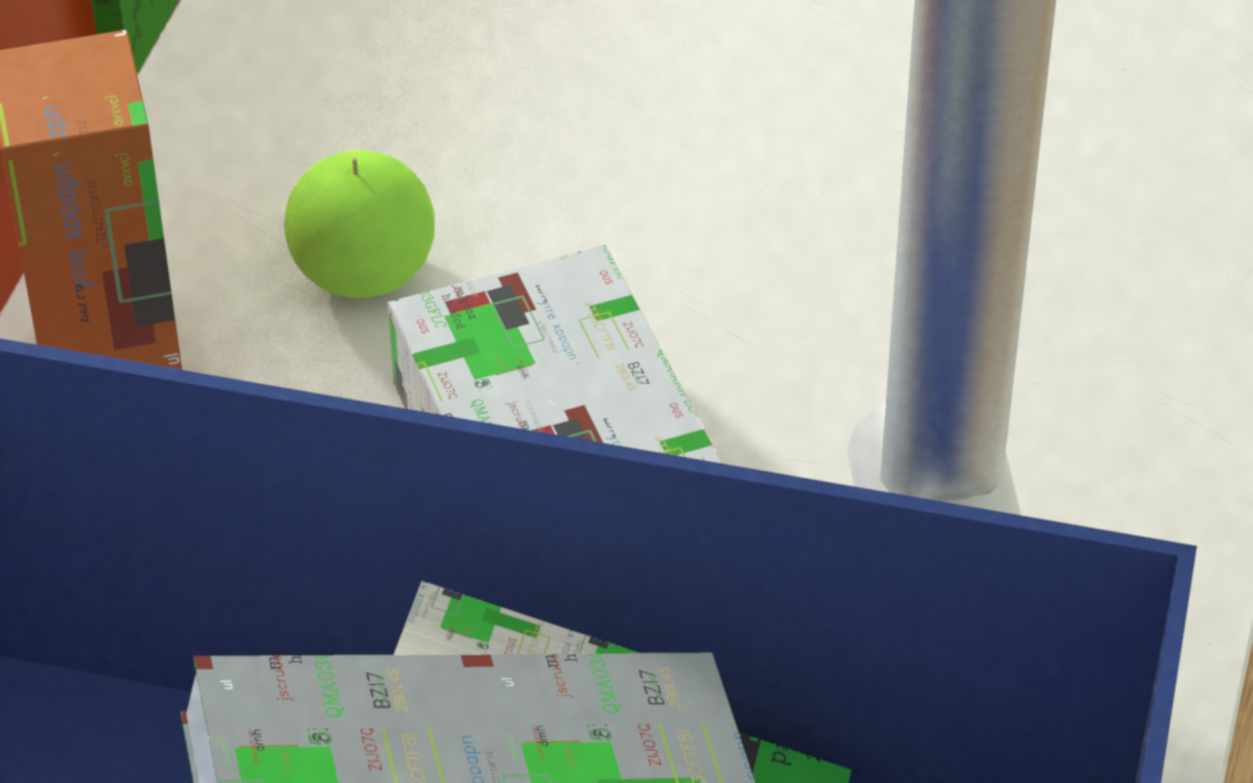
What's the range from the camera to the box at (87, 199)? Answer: 1.60 m.
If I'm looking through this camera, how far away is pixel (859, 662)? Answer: I'd estimate 1.46 m.
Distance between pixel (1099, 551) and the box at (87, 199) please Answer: ~0.53 m
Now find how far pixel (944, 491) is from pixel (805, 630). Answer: The distance is about 0.10 m.
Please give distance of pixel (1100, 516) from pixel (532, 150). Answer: ~0.39 m
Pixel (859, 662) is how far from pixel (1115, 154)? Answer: approx 0.49 m
